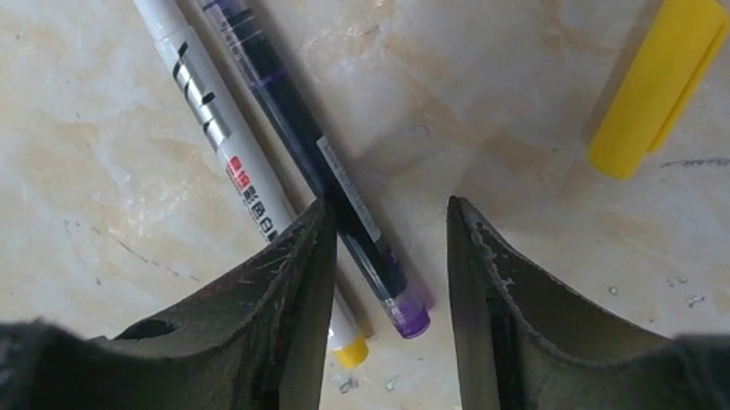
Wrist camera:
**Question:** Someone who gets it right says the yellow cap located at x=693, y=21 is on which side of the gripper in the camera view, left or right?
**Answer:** right

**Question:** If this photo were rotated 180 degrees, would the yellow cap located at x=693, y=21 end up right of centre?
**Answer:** no

